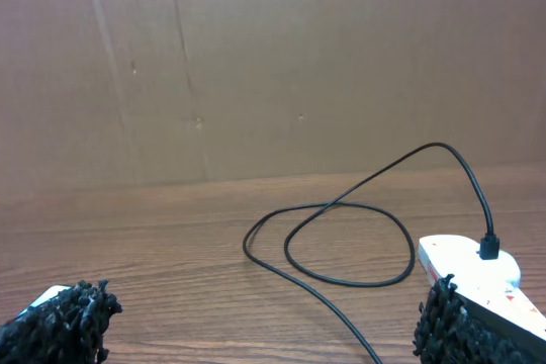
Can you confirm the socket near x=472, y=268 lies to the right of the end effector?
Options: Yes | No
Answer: Yes
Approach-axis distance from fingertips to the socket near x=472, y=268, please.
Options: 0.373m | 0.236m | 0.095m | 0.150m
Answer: 0.150m
